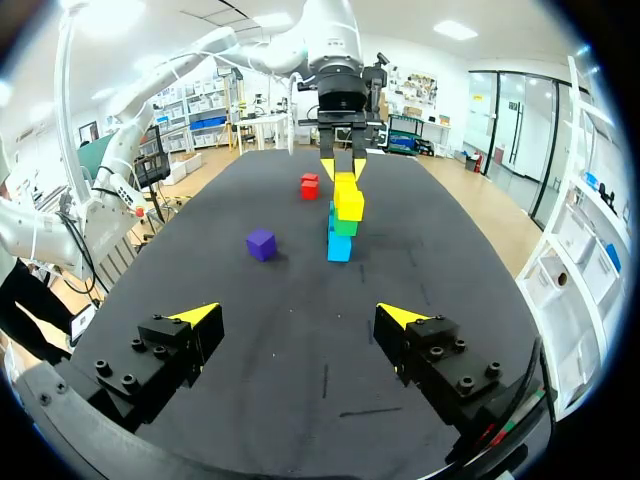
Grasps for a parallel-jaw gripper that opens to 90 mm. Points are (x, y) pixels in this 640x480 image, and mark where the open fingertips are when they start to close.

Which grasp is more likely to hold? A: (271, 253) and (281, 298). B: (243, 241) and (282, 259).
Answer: B

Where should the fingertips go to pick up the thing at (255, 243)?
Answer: [[239, 243], [287, 255]]

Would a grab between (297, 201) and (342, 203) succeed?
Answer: No

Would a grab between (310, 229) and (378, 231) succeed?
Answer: No

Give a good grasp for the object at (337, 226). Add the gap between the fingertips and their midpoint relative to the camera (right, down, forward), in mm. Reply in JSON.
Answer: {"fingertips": [[324, 206], [365, 206]], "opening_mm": 60, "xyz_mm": [56, -38, 297]}

